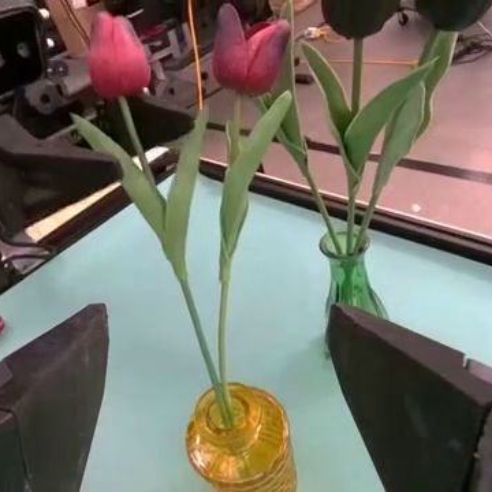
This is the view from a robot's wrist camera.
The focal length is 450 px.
Where does the green vase at pixel <349, 286> sit laterally compared with the fingertips?
Answer: Right by 0.116 metres
In gripper-forward terms, how far away is the green vase at pixel <349, 286> from the tips?
Answer: About 0.217 metres
